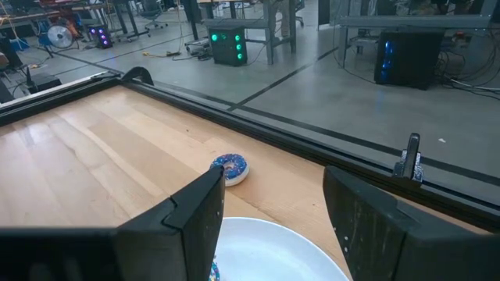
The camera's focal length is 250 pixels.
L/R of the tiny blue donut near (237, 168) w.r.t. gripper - left
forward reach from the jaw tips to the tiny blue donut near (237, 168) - 17.8 cm
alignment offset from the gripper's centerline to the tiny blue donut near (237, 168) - left 2.6 cm, then down 8.5 cm
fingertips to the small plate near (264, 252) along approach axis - 6.6 cm
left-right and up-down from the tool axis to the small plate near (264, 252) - right 0.2 cm, then down 10.4 cm
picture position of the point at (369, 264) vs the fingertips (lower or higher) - lower
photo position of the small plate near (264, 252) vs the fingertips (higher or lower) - lower
